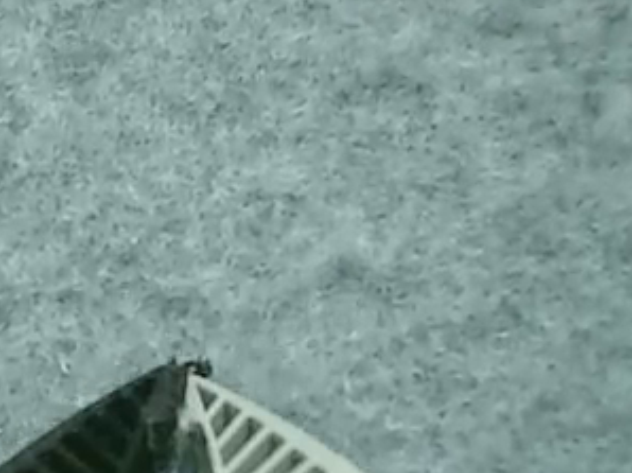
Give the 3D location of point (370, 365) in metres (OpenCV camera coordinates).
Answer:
(0.008, 0.020, 0.147)

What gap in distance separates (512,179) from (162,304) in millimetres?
58

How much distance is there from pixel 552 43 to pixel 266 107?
0.150ft

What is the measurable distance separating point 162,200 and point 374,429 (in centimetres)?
5.0

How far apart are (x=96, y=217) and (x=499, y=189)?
0.215 feet

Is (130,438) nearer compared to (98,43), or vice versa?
(130,438)

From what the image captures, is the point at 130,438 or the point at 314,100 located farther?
the point at 314,100

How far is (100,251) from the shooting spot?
6.18 inches

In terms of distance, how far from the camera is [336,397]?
147 mm

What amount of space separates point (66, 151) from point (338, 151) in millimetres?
47

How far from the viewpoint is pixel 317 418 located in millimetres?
147

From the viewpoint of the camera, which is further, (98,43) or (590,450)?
(98,43)

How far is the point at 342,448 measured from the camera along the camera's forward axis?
0.145 meters

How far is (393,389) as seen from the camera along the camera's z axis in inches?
5.75

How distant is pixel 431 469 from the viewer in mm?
143

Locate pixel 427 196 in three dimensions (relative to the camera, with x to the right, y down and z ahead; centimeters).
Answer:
(1.7, -0.6, 15.2)

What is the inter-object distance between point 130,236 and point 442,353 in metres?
0.054

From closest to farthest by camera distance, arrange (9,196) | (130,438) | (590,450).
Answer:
1. (130,438)
2. (590,450)
3. (9,196)

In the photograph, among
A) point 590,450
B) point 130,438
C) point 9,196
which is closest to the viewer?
point 130,438

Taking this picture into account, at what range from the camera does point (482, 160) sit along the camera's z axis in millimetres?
152

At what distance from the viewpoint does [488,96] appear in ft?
0.505

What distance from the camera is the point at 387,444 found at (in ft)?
0.474

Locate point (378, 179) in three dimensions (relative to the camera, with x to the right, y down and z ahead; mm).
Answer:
(10, -9, 154)
